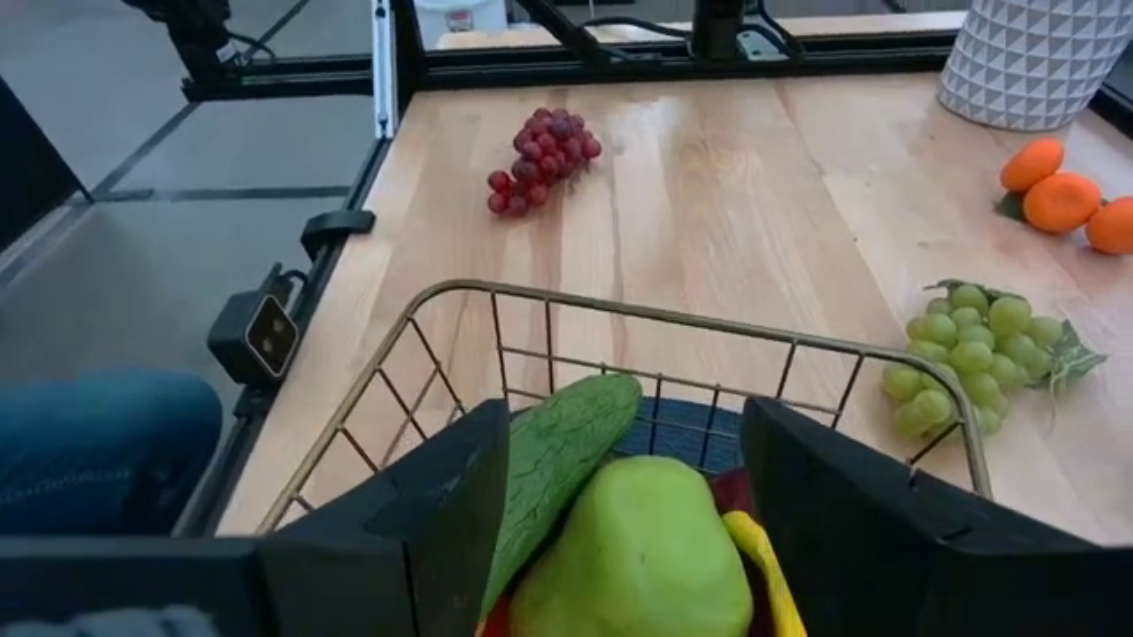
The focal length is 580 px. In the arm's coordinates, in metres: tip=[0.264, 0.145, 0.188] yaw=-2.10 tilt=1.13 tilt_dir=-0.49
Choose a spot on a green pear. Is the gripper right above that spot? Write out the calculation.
Green pear: pixel (638, 549)
Going straight down, the gripper lands at: (629, 585)
Gap right in the image ≈ 0.003 m
Gap up in the image ≈ 0.010 m
Image right, in the arm's axes = (cos(yaw), sin(yaw)) = (cos(-2.10), sin(-2.10)) = (-0.505, -0.863)
Image up, in the arm's axes = (-sin(yaw), cos(yaw)) = (0.863, -0.505)
Move = gap right × image right + gap up × image up = 0.003 × (-0.505, -0.863) + 0.010 × (0.863, -0.505) = (0.007, -0.008) m
Target = tip + move = (0.264, 0.145) + (0.007, -0.008) = (0.271, 0.137) m
Length of the move = √(0.007² + (-0.008)²) = 0.011 m
Lined up (within 0.02 m)? 0.011 < 0.02, so yes
